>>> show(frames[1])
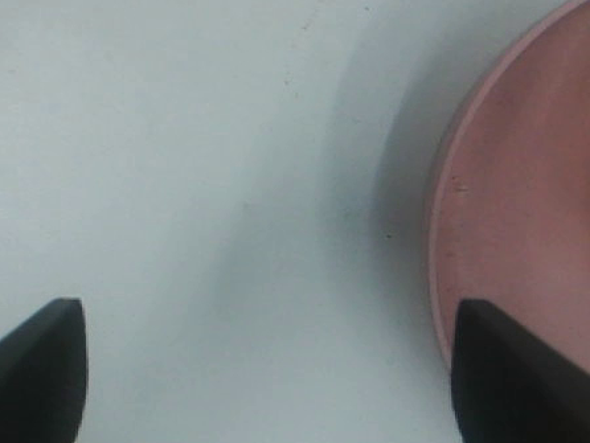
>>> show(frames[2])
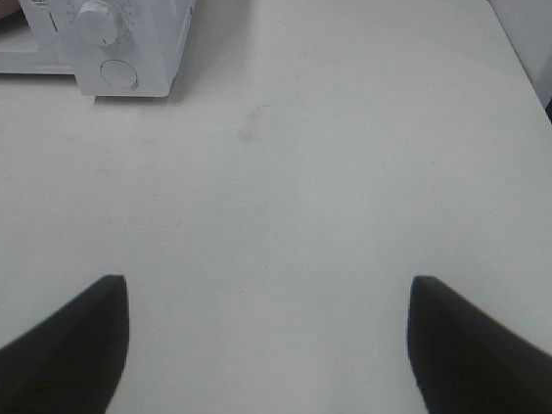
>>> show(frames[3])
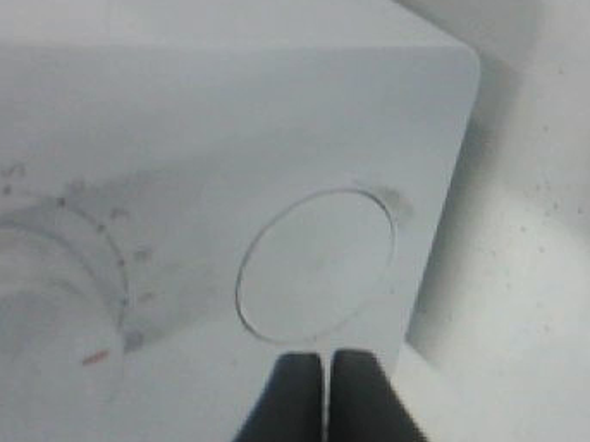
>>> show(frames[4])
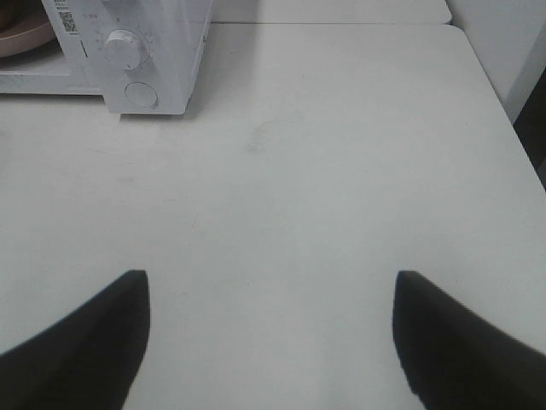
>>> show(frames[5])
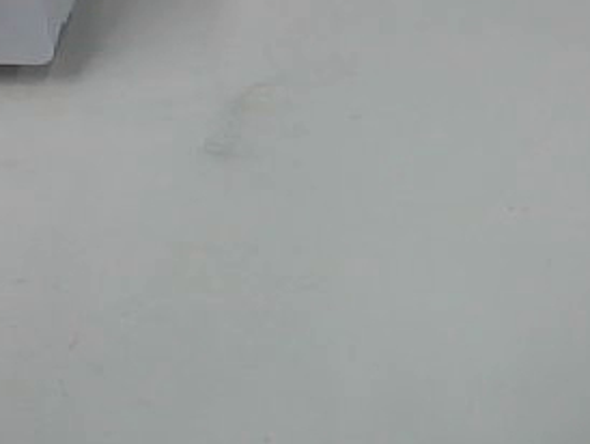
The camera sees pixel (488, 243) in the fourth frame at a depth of 40.8 cm.
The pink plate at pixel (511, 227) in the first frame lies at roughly 26.1 cm from the camera.
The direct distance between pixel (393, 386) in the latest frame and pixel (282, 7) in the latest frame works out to 24.6 cm.
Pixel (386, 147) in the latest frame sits 50.1 cm from the camera.
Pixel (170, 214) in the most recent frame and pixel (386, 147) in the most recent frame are 10.6 cm apart.
